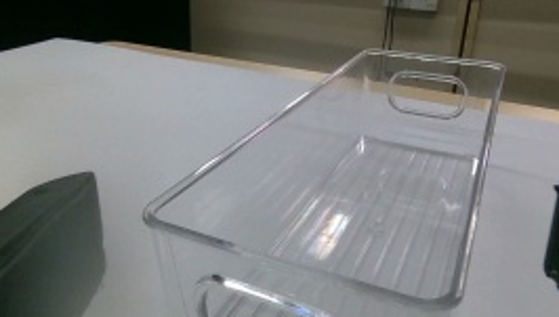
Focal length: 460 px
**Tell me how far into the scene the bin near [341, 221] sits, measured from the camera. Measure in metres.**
Roughly 0.273 metres from the viewpoint.

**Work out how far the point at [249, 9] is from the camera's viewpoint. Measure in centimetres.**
Around 173.6 centimetres.

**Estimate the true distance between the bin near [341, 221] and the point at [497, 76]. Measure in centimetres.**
Close to 14.3 centimetres.

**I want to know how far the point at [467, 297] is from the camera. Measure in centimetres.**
About 21.6 centimetres.

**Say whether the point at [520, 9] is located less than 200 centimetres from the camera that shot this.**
yep

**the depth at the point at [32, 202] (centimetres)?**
7.0 centimetres.

